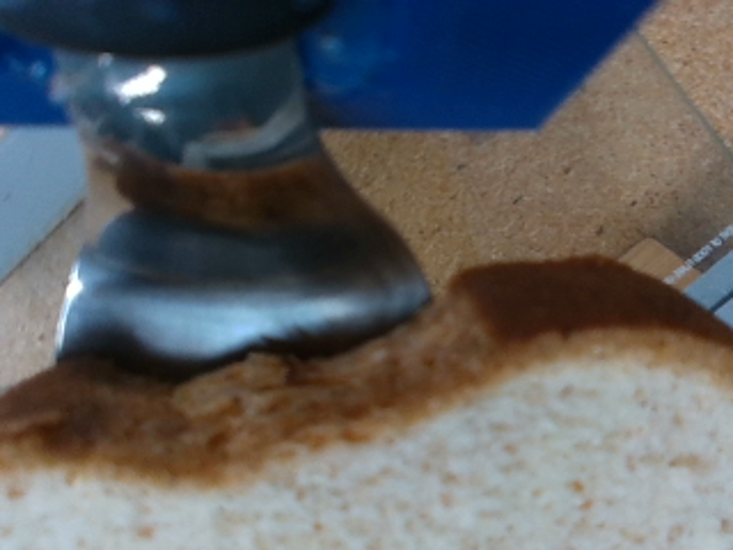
The point at (461, 150) — depth, in m?
0.245 meters
From the camera's point of view, is the point at (3, 154) or the point at (582, 202) farther away?
The point at (582, 202)
Estimate the camera's range to the point at (436, 159). (Unit: m)
0.245 meters
